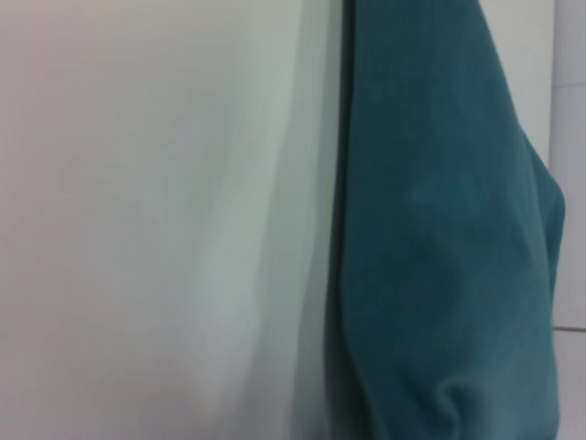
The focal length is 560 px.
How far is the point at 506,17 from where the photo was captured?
541mm

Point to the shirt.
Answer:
(439, 238)

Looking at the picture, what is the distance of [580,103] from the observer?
2.775 feet

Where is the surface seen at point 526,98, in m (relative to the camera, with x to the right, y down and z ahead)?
(0.272, -0.142, 0.640)

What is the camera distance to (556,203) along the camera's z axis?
0.37 meters

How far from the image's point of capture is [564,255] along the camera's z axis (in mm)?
791

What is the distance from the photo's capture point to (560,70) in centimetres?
87.8

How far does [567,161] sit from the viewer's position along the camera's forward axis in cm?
82.9

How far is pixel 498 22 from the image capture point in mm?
502

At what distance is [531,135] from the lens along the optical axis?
0.68m
